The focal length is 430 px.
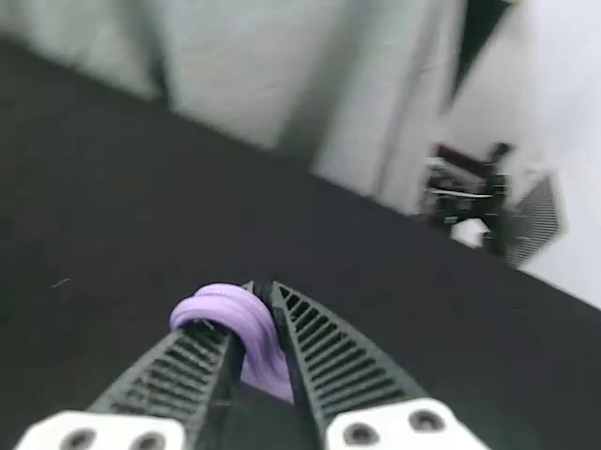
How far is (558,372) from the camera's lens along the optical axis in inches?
13.72

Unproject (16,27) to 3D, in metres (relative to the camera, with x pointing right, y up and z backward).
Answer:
(-0.326, 0.228, -0.497)

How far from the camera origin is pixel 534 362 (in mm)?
349

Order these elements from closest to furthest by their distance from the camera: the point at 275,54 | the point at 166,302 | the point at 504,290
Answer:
the point at 166,302, the point at 504,290, the point at 275,54

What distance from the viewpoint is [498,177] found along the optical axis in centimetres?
147.9

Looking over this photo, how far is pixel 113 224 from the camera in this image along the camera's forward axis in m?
0.339

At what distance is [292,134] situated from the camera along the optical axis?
64.9cm

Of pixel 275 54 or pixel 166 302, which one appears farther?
pixel 275 54

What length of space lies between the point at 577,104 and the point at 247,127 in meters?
1.138

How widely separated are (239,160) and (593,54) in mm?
1324

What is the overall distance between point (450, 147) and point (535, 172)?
412 mm

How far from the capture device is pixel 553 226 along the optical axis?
1065 millimetres

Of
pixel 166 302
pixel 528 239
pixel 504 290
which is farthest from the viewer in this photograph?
pixel 528 239

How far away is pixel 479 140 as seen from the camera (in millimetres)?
1583

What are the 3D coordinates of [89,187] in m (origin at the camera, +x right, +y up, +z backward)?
(-0.171, 0.029, -0.357)

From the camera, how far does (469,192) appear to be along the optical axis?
145.3 centimetres

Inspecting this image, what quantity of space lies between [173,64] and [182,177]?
235mm

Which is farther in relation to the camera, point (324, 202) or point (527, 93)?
point (527, 93)

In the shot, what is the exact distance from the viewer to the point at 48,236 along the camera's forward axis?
0.321 m

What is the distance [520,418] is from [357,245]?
18.0cm

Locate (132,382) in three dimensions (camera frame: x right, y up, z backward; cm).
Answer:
(-3.4, -3.4, -8.9)

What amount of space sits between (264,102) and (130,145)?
0.738 ft

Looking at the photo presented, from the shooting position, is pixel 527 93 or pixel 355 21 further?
pixel 527 93
